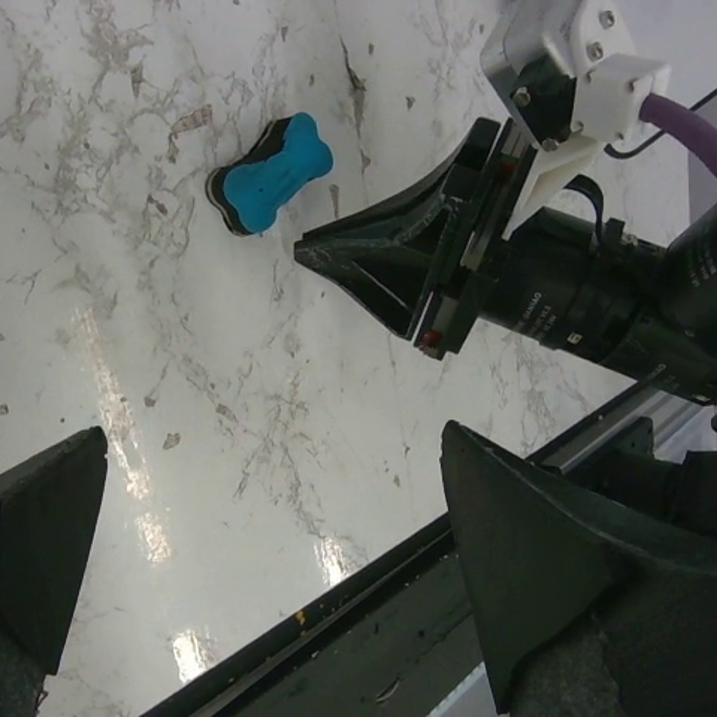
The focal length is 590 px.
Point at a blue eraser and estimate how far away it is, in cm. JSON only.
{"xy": [290, 156], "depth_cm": 31.2}
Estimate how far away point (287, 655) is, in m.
0.372
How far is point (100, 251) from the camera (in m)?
0.280
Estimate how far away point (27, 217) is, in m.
0.260
